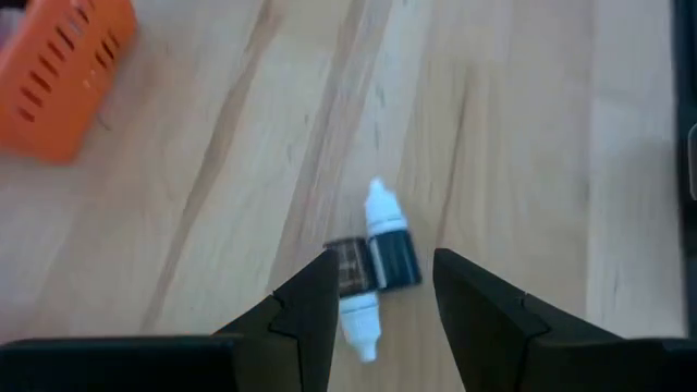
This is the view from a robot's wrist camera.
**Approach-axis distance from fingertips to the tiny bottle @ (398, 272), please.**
24 mm

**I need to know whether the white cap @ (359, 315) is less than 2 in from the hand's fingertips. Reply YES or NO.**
YES

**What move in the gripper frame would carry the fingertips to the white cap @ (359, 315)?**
left: 7 mm, down: 33 mm and forward: 15 mm

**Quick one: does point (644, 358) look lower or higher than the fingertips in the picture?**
lower

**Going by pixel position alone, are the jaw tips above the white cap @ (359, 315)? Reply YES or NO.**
YES

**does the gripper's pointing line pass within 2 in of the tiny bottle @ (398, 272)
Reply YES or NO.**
YES

